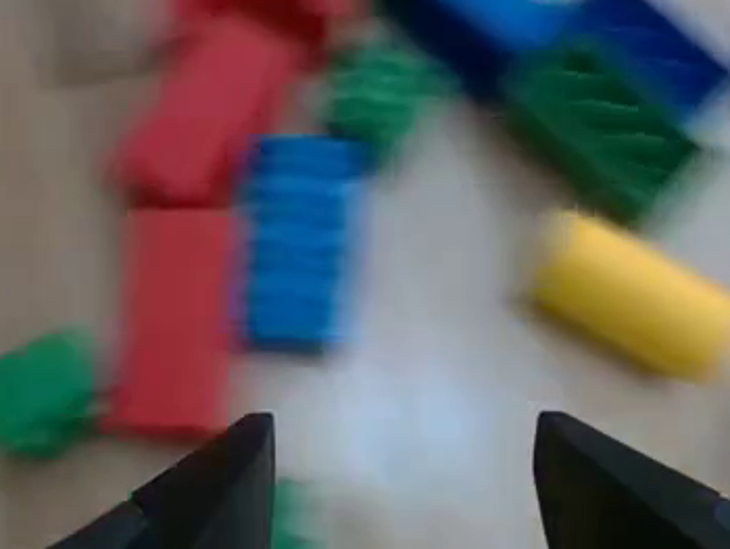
In camera coordinates, the blue block located at column 297, row 245 has a depth of 19.5cm.
To grasp the red block located at column 184, row 305, the gripper must open about 2.9cm.
The longest side of the red block located at column 184, row 305 is approximately 6.1cm.
The actual distance between the blue block located at column 297, row 245 and the yellow cylinder located at column 641, row 295 is close to 10.1cm.
From the lens, the red block located at column 184, row 305 is about 17.9cm away.
